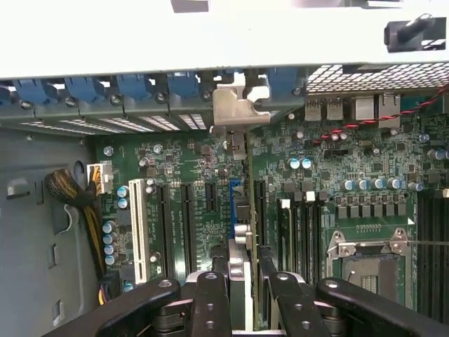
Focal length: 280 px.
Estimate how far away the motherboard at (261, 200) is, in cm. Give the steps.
Physical size ~ 27.6 cm
Opposite edges: (102, 197), (421, 204)
Size in the image = sqrt((421 - 102)**2 + (204 - 197)**2) = 319 px
Distance = focal length * physical size / size in the image = 280 * 27.6 / 319 = 24.2 cm
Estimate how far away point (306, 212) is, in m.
0.234
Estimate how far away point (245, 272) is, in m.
0.124
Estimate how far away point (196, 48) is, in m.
0.082
